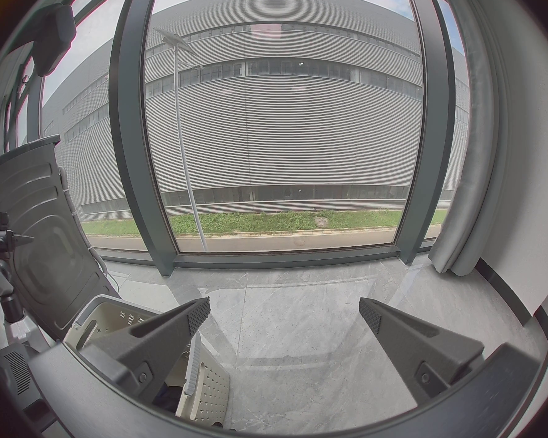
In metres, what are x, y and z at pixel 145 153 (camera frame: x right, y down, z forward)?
(-0.629, -0.316, 0.628)

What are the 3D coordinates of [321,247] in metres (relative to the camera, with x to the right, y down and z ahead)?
(0.284, 0.169, 0.931)

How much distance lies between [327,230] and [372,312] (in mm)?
828

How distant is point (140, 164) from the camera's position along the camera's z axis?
0.604 m

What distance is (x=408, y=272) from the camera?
0.748 meters

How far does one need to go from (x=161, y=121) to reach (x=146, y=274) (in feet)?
2.846

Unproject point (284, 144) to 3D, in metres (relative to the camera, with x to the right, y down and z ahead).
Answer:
(0.046, -0.326, 0.666)

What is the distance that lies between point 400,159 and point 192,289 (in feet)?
4.228

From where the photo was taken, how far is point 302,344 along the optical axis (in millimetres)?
502

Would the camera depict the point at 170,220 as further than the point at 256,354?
Yes

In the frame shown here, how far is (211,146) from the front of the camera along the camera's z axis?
2.170 ft

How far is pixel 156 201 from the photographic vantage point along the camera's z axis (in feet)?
2.441

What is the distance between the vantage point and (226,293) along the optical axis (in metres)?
0.734

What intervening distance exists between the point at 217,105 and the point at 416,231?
1.195 meters

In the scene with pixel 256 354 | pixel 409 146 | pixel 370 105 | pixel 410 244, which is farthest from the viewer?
pixel 410 244

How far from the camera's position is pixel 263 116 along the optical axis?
2.000 ft

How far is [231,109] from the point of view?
591 mm

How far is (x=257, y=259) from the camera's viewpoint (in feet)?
2.914

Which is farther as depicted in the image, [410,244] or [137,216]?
[410,244]

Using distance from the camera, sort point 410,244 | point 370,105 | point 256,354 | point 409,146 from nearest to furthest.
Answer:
point 256,354
point 370,105
point 409,146
point 410,244

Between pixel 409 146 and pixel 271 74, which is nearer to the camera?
pixel 271 74

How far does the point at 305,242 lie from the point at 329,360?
60.1 cm

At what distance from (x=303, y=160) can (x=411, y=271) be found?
90.2 centimetres
